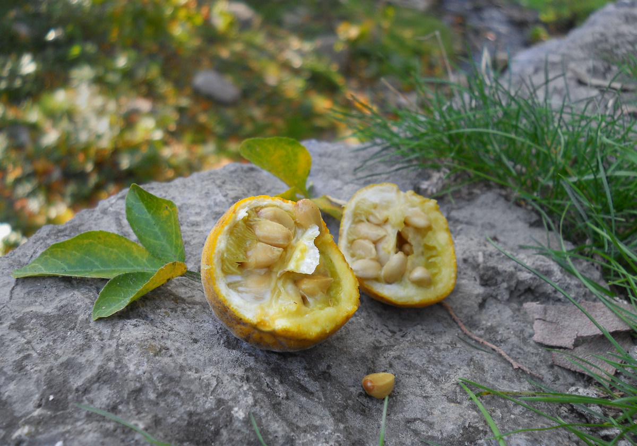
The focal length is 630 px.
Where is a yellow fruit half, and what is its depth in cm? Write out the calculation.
Pixel: (277, 274)
Edge pixels: (224, 214), (330, 334)
Apparent size = √((330 - 224)² + (334 - 214)²) = 160 px
True size ≈ 3.8 cm
Depth = focal length × true size / apparent size = 630 × 3.8 / 160 = 15.0 cm
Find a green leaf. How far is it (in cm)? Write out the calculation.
Pixel: (92, 257)
Edge pixels: (11, 273), (164, 262)
Apparent size = √((164 - 11)² + (273 - 262)²) = 153 px
True size ≈ 3.8 cm
Depth = focal length × true size / apparent size = 630 × 3.8 / 153 = 15.6 cm
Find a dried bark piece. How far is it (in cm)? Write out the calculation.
Pixel: (572, 322)
Edge pixels: (534, 324), (629, 326)
Apparent size = √((629 - 534)² + (326 - 324)²) = 95 px
True size ≈ 2.7 cm
Depth = focal length × true size / apparent size = 630 × 2.7 / 95 = 17.9 cm
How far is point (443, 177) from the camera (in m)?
0.224
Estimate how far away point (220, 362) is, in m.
0.146
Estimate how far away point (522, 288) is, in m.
0.188
